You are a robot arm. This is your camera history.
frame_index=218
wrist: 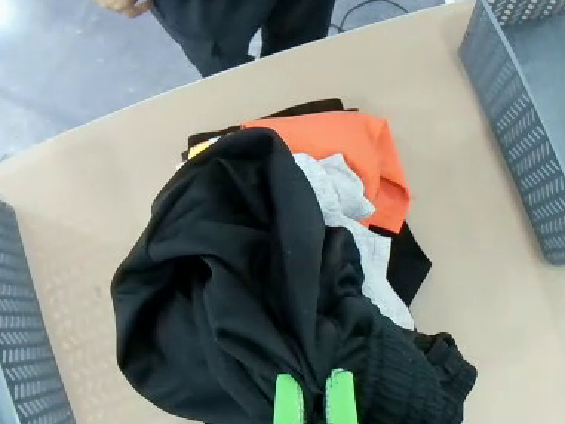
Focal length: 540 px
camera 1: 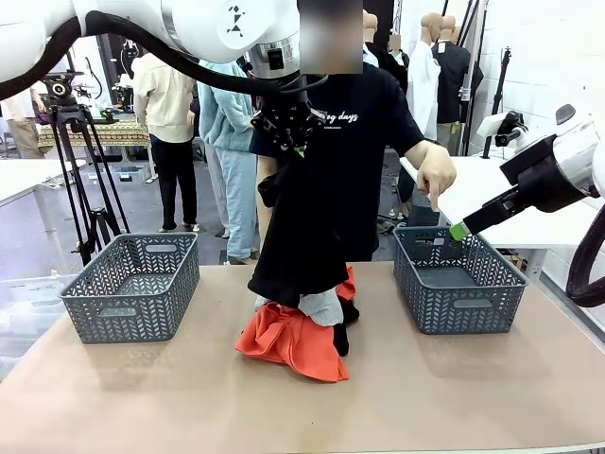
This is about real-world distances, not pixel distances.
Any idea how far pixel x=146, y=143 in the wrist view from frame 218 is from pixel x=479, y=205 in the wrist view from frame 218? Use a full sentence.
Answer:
Measured point to point, pixel x=146, y=143 in the wrist view from frame 218 and pixel x=479, y=205 in the wrist view from frame 218 are 37.1 cm apart.
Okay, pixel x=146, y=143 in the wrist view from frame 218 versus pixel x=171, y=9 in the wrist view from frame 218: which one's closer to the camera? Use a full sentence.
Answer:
Between pixel x=171, y=9 in the wrist view from frame 218 and pixel x=146, y=143 in the wrist view from frame 218, the nearer to the camera turns out to be pixel x=146, y=143 in the wrist view from frame 218.
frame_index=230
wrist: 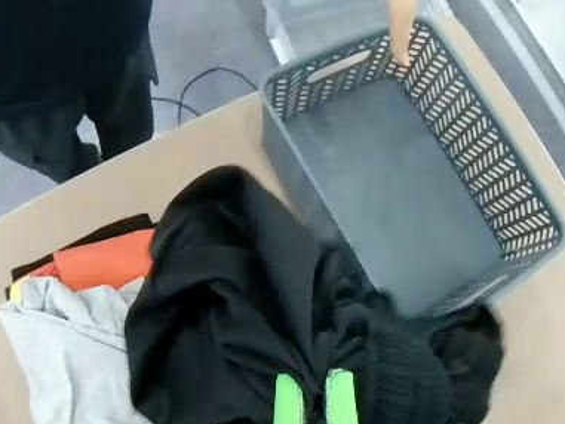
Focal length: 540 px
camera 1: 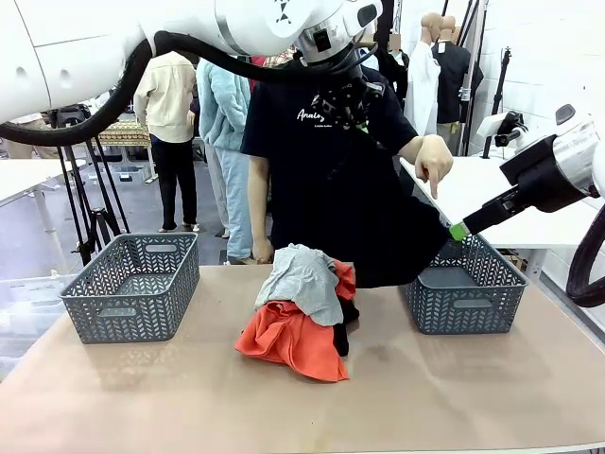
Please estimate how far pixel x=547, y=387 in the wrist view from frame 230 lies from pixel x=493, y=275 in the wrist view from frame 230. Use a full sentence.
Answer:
The 3D distance between pixel x=547, y=387 in the wrist view from frame 230 and pixel x=493, y=275 in the wrist view from frame 230 comes to 17.2 cm.
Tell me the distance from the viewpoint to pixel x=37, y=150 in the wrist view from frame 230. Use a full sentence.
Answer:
From where the picture was taken, pixel x=37, y=150 in the wrist view from frame 230 is about 81.4 cm away.
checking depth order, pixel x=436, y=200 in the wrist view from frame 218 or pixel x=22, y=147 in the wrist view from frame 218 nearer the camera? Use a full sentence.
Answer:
Comparing pixel x=436, y=200 in the wrist view from frame 218 with pixel x=22, y=147 in the wrist view from frame 218, the nearer to the camera is pixel x=436, y=200 in the wrist view from frame 218.
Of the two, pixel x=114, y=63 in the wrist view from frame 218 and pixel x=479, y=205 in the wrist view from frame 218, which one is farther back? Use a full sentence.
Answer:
Out of pixel x=114, y=63 in the wrist view from frame 218 and pixel x=479, y=205 in the wrist view from frame 218, the one further from the camera is pixel x=114, y=63 in the wrist view from frame 218.
